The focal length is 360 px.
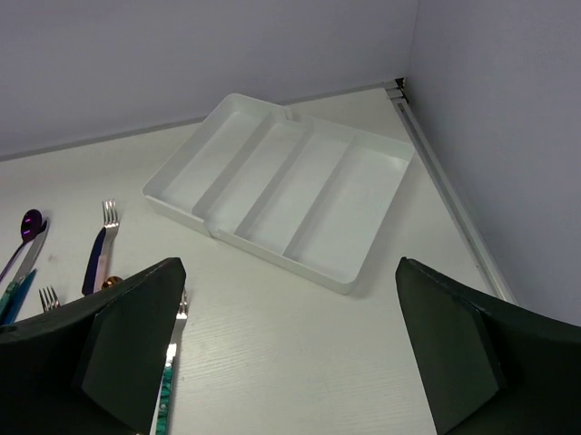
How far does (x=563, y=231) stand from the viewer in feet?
1.250

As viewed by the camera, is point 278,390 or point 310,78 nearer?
point 278,390

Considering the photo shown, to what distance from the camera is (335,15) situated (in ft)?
1.997

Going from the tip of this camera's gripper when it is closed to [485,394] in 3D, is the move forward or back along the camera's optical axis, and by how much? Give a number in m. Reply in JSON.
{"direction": "back", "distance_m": 0.069}

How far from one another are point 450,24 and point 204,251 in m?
0.498

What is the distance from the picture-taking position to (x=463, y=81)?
20.44 inches

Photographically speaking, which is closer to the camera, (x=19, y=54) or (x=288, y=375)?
(x=288, y=375)

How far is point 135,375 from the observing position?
4.12 inches

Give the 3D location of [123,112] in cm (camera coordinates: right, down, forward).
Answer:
(-31.9, -20.2, 69.4)

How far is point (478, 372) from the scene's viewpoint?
8.3 cm

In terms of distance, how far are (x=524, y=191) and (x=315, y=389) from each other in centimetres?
34.5

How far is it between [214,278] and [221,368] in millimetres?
123

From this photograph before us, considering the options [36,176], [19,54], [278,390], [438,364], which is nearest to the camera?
[438,364]

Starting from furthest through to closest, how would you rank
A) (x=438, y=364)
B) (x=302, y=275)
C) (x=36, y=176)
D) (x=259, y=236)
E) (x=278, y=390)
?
(x=36, y=176), (x=259, y=236), (x=302, y=275), (x=278, y=390), (x=438, y=364)

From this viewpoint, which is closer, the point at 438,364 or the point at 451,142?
the point at 438,364

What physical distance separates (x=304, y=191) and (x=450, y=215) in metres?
0.222

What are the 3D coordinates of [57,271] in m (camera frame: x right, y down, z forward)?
(-0.352, 0.085, 0.543)

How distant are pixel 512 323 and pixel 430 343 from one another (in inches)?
1.52

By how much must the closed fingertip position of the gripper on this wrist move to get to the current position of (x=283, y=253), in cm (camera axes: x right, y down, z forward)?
(-0.5, 3.1, 35.2)

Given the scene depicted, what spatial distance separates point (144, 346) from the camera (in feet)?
0.364

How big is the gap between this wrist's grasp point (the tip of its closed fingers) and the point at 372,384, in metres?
0.324

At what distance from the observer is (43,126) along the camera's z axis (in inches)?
27.20

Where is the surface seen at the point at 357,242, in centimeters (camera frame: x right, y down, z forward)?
(9.9, 3.8, 50.9)

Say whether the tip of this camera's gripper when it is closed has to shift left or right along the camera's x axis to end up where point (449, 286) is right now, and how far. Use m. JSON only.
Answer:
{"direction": "right", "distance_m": 0.047}

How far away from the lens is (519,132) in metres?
0.421

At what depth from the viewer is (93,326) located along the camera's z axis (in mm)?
83

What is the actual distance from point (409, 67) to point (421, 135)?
158mm
